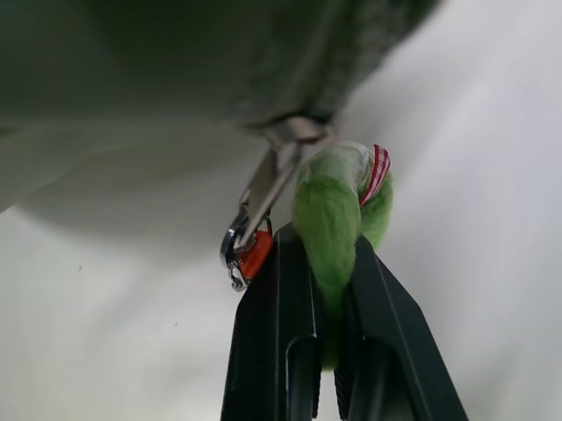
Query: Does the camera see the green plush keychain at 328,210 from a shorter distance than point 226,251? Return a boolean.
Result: True
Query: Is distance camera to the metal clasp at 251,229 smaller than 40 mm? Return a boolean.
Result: False
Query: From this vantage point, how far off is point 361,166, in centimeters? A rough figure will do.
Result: Around 8 cm.
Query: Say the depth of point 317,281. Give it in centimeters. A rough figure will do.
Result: Around 7 cm.
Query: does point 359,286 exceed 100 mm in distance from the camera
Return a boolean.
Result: False
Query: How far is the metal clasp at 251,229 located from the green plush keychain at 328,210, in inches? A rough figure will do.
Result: Around 1 in.
